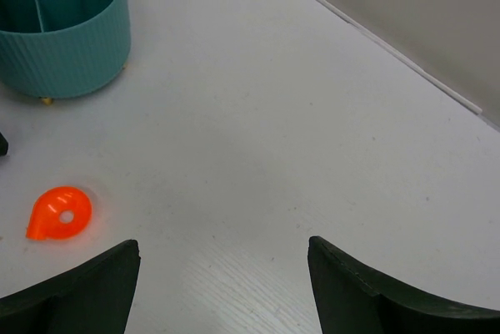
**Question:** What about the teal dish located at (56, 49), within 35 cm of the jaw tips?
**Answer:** Yes

